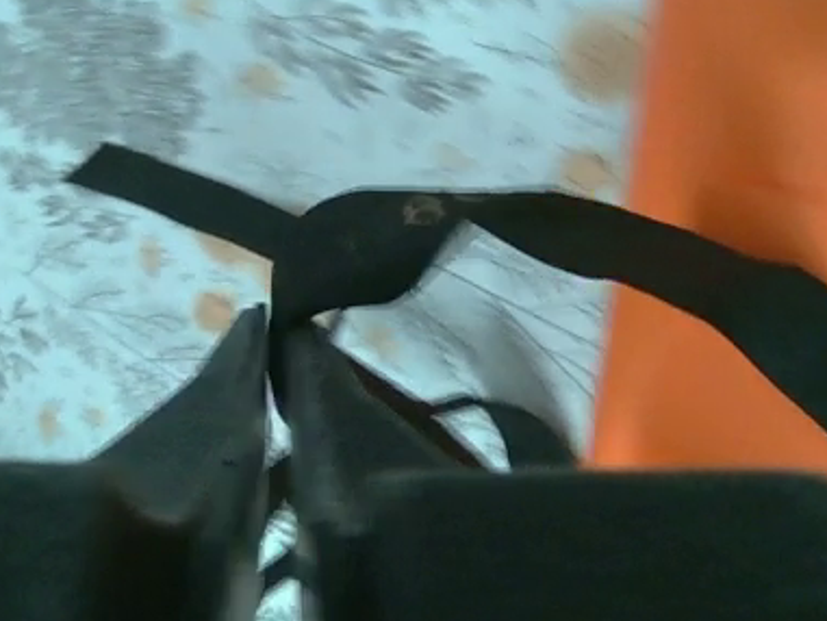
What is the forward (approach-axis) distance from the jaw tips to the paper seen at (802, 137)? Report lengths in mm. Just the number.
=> 47
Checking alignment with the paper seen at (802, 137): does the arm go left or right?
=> right
